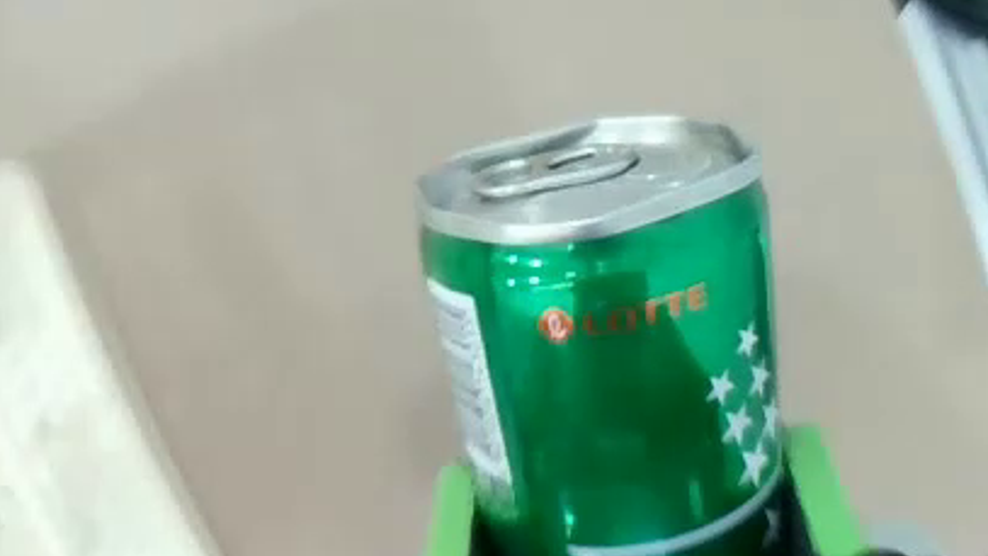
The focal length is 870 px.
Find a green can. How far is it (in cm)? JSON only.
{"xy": [593, 251], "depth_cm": 10.5}
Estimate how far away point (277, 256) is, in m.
0.326
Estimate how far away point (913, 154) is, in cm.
33.4
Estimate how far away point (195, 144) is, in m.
0.318
